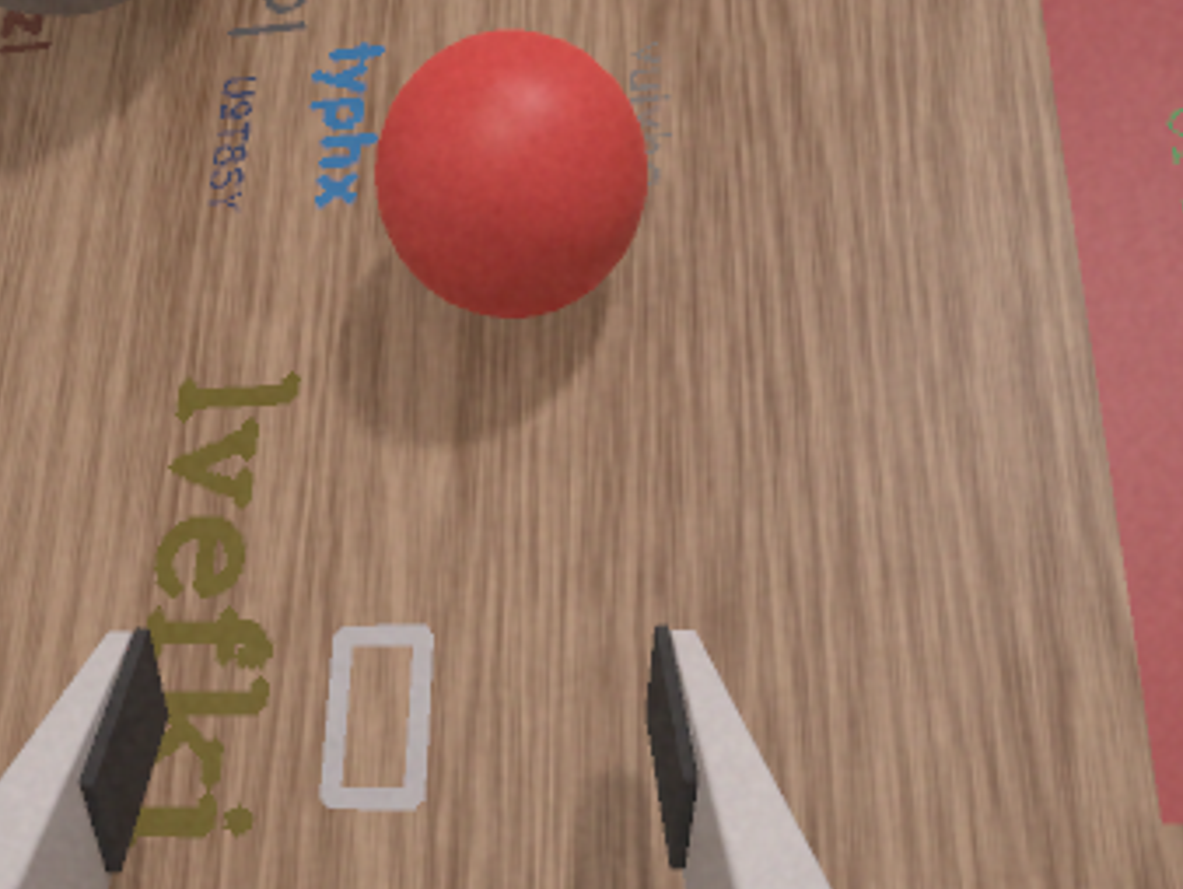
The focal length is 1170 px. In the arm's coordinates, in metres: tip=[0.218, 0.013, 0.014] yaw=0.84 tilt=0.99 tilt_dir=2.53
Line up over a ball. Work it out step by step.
Ball: at (512, 173)
Spot straight below the gripper: (444, 711)
Offset right in the picture ≈ 0.017 m
Offset up in the picture ≈ 0.062 m
Picture right, in the arm's axes = (cos(yaw), sin(yaw)) = (cos(0.84), sin(0.84)) = (0.667, 0.745)
Picture up, in the arm's axes = (-sin(yaw), cos(yaw)) = (-0.745, 0.667)
Move = offset right · picture right + offset up · picture up = 0.017 · (0.667, 0.745) + 0.062 · (-0.745, 0.667) = (-0.035, 0.054) m
New position = tip + move = (0.218, 0.013) + (-0.035, 0.054) = (0.183, 0.067) m
Length of the move = √((-0.035)² + 0.054²) = 0.064 m
Already lined up (within 0.02 m)? 0.064 ≥ 0.02, so no
